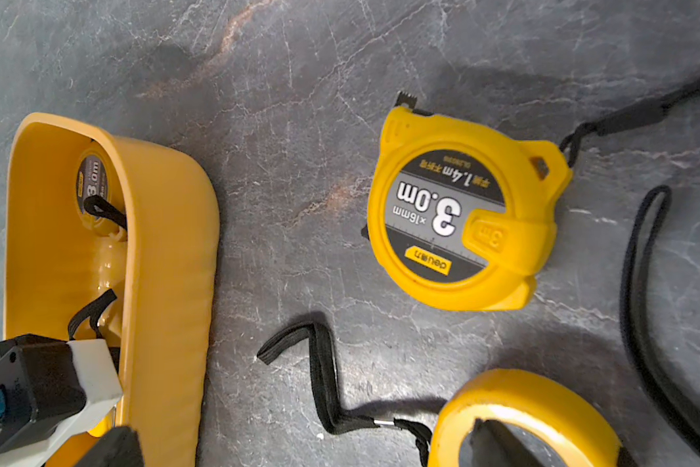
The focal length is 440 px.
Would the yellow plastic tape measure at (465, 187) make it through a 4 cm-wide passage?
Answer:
nope
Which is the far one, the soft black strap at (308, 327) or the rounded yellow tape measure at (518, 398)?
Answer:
the soft black strap
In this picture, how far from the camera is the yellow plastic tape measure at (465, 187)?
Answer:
around 14.1 cm
